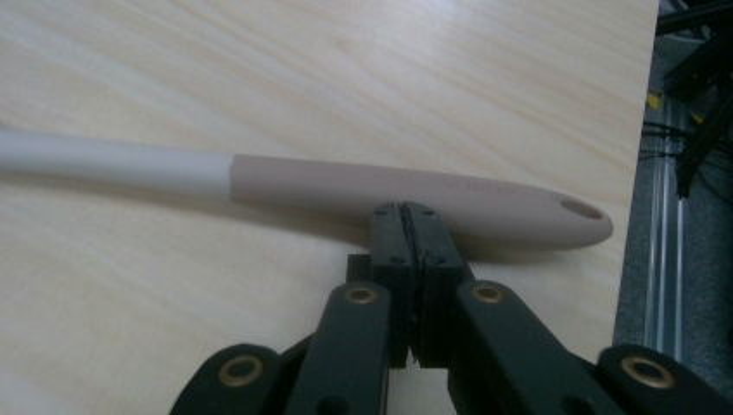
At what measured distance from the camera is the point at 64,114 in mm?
124

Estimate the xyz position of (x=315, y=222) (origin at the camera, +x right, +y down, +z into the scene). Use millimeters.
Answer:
(-14, 4, 109)

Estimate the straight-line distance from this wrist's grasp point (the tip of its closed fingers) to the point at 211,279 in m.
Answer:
0.058

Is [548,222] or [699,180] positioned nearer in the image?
[548,222]

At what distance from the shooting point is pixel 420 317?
2.99 inches

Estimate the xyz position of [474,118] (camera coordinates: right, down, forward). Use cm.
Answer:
(4.4, -3.6, 15.3)

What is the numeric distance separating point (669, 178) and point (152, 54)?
157.2 cm

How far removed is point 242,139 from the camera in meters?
0.132

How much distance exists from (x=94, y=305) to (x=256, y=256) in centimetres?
4.6

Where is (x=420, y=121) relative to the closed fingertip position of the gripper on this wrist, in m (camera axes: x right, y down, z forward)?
(0.013, -0.040, 0.035)

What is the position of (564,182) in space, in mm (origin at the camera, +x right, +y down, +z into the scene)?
(79, -10, 148)

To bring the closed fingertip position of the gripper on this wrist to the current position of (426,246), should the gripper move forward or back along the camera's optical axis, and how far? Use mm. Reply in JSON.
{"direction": "back", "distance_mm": 32}

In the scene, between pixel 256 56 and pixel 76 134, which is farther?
pixel 256 56

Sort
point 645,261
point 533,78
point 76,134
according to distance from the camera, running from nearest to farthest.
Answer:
1. point 76,134
2. point 533,78
3. point 645,261

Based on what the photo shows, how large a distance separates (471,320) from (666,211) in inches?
58.52

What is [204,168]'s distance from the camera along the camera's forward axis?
0.116 meters

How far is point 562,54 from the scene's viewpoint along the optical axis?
176 millimetres

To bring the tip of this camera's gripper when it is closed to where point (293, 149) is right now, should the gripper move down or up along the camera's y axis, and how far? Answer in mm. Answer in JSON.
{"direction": "up", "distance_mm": 27}

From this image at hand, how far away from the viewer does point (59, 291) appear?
4.20 inches

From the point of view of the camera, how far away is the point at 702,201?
4.074 ft

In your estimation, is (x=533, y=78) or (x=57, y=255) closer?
(x=57, y=255)

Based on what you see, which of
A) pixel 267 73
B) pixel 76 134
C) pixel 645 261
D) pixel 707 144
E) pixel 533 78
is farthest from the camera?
pixel 707 144

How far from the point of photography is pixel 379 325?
0.061 meters

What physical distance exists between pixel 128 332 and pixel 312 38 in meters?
0.124

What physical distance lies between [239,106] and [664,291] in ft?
4.463

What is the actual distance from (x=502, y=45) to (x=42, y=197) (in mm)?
186

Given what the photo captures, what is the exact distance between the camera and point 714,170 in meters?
1.302
